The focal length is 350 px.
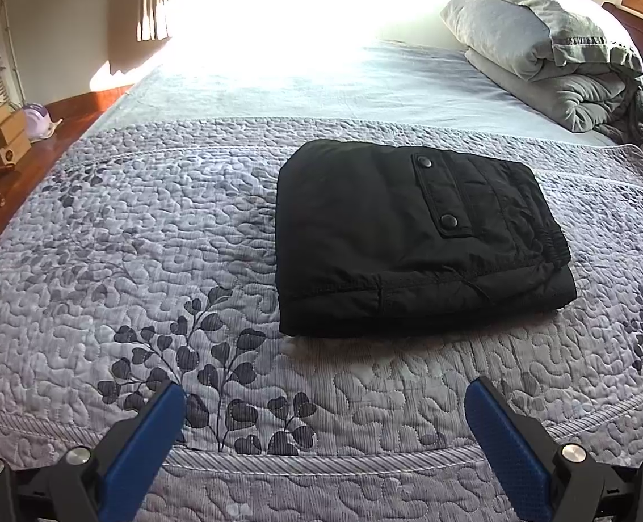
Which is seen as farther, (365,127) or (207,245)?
(365,127)

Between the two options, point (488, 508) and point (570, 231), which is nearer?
point (488, 508)

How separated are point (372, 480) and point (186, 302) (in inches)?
9.65

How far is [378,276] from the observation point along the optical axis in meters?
0.293

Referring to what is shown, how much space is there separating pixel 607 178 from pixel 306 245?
31.85 inches

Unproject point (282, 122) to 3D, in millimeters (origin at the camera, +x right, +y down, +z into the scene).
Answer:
(-81, -286, 679)

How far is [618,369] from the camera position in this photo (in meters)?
0.307

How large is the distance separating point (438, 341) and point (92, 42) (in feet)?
8.008

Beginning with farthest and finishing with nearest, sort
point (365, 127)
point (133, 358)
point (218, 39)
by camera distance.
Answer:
point (218, 39) > point (365, 127) > point (133, 358)

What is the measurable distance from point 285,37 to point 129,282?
1.394 meters

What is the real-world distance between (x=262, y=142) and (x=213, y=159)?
106 millimetres

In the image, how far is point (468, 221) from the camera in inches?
13.97

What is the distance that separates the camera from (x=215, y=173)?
510 mm

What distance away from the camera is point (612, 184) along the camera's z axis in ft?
2.016

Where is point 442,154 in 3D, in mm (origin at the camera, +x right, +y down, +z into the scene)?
(149, -135, 402)

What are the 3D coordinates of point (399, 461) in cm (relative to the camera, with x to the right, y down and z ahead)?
(6.5, 16.4, 24.8)

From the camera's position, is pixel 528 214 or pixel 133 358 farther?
pixel 528 214

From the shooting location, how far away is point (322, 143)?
42.1cm

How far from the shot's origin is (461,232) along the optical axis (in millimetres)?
345

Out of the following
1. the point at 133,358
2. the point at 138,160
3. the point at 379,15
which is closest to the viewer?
the point at 133,358

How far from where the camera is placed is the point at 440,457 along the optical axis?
0.251 meters

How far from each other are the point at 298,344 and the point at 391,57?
119.8cm

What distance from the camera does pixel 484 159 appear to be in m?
0.416
